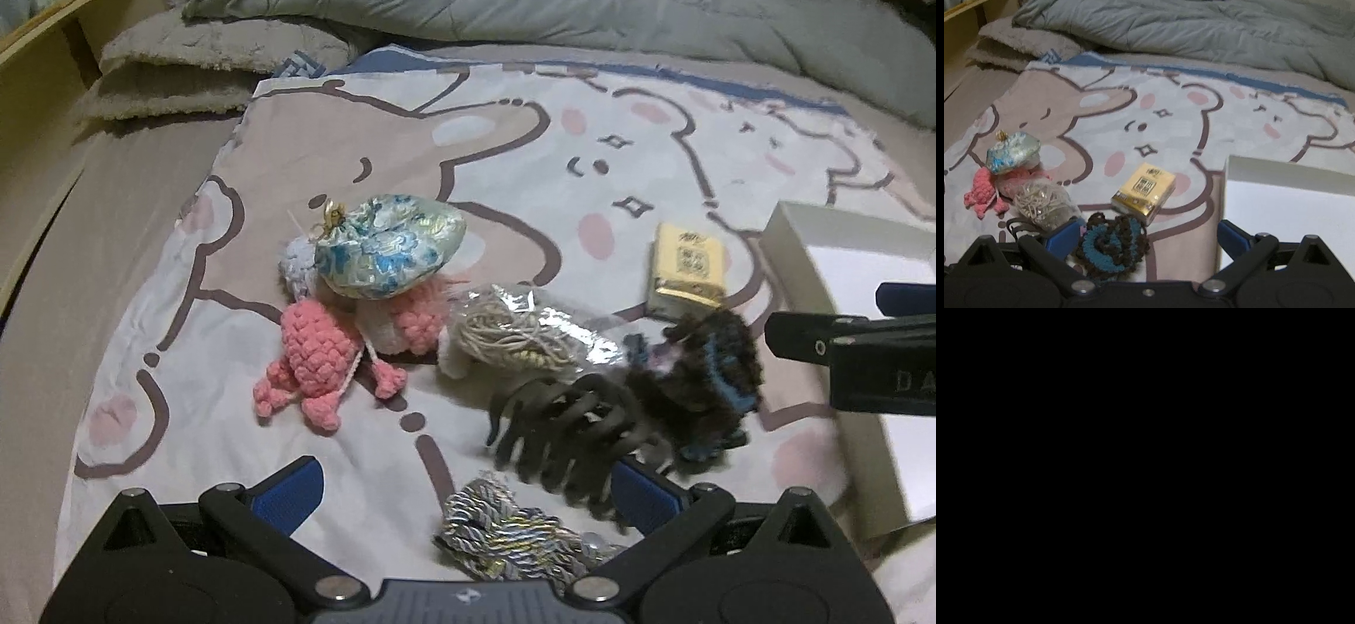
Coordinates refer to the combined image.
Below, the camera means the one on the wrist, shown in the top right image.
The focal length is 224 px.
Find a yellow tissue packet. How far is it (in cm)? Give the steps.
Location: (1144, 191)
Opposite edges: (1127, 180), (1163, 205)
Span in the image = sqrt((1163 - 1127)^2 + (205 - 180)^2) = 44 px
Physical span ≈ 5.5 cm
Distance = focal length * physical span / span in the image = 224 * 5.5 / 44 = 28.0 cm
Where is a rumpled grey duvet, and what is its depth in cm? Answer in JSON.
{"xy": [1191, 19], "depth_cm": 61.2}
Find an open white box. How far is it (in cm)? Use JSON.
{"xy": [1295, 214], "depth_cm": 26.7}
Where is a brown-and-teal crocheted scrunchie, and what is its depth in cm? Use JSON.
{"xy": [1113, 246], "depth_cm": 20.7}
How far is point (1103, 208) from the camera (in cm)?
28.7
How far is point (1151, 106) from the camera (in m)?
0.426
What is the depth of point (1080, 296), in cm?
5.1
